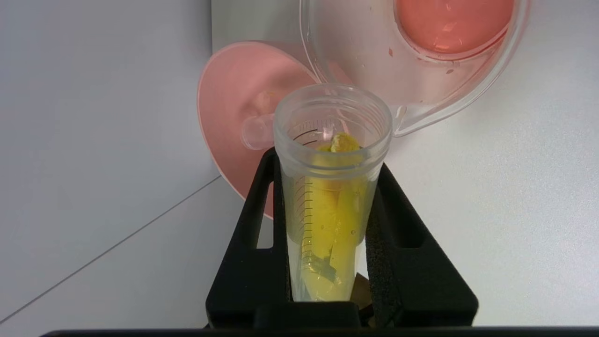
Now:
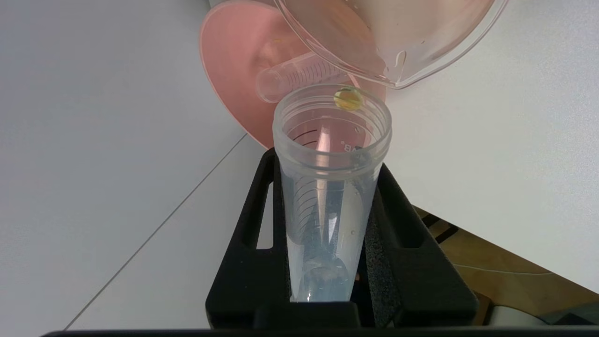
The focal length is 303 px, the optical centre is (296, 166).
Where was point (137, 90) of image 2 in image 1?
[119, 110]
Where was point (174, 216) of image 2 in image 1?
[113, 255]
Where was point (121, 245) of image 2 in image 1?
[38, 279]
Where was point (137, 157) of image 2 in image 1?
[94, 179]
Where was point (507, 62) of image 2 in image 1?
[470, 146]
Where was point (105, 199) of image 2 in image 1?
[41, 219]
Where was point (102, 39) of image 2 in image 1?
[102, 52]
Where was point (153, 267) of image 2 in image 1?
[66, 316]
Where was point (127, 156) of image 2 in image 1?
[84, 175]
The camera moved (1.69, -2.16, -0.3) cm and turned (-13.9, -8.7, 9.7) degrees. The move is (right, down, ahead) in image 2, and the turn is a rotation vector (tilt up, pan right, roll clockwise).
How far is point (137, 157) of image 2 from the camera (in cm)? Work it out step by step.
Same point in image 1: (94, 179)
Lens distortion: small
With the camera's turn undone = (94, 179) rotated by (13.9, 8.7, -9.7) degrees = (152, 135)
Disparity in y = 135 − 157 = -22 px
Pixels from centre = 135 − 166 = -31 px
Depth = (focal length × move down − pixels from centre × move ahead) ÷ disparity = (303 × (-2.16) − (-31) × (-0.3)) ÷ (-22) = (-654.48 − 9.3) ÷ (-22) = -663.78 ÷ (-22) = 30.2 cm
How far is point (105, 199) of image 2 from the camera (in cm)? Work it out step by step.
Same point in image 1: (41, 219)
Lens distortion: small
With the camera's turn undone = (41, 219) rotated by (13.9, 8.7, -9.7) degrees = (121, 177)
Disparity in y = 177 − 199 = -22 px
Pixels from centre = 177 − 166 = 11 px
Depth = (focal length × move down − pixels from centre × move ahead) ÷ disparity = (303 × (-2.16) − 11 × (-0.3)) ÷ (-22) = (-654.48 − (-3.3)) ÷ (-22) = -651.18 ÷ (-22) = 29.6 cm
